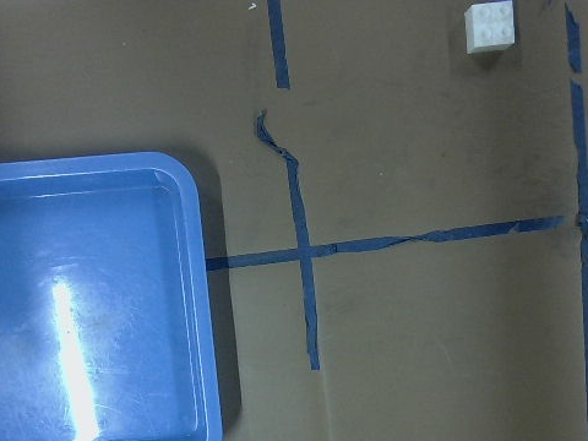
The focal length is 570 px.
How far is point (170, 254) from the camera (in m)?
0.48
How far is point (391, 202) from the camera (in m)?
0.48
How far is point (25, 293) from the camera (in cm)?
48.1
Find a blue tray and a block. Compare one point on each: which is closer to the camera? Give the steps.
Blue tray: at (61, 364), depth ≈ 49.0 cm
Block: at (489, 21), depth ≈ 43.8 cm
Comparison: 43.8 < 49.0
Closer to the camera: block
